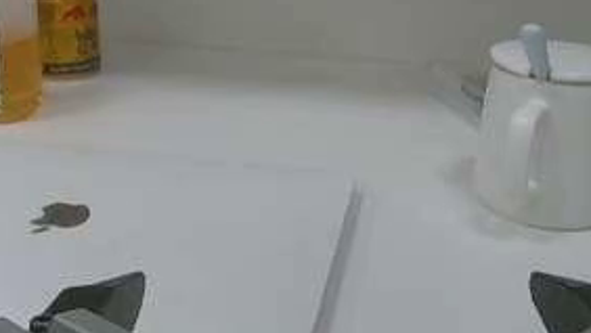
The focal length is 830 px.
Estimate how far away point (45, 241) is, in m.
0.434
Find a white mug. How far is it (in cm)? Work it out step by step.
Position in the image: (552, 166)
Edges: (545, 227), (567, 42)
Size in the image = √((567 − 545)² + (227 − 42)²) = 186 px
Actual size ≈ 11.3 cm
Distance = focal length × actual size ÷ size in the image = 830 × 11.3 ÷ 186 = 50.4 cm
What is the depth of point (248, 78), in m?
0.757
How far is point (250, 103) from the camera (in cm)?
68.8
